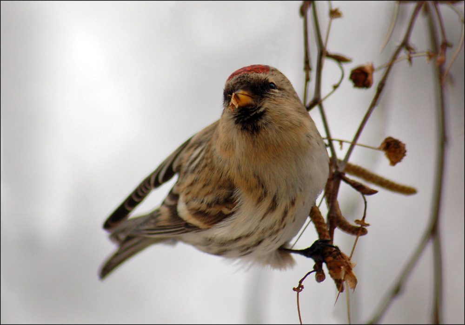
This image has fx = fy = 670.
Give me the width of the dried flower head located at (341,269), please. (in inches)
0.4 inches
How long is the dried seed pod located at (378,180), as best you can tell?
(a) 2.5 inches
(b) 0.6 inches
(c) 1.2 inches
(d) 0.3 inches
c
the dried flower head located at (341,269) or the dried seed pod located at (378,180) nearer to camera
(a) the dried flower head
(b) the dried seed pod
a
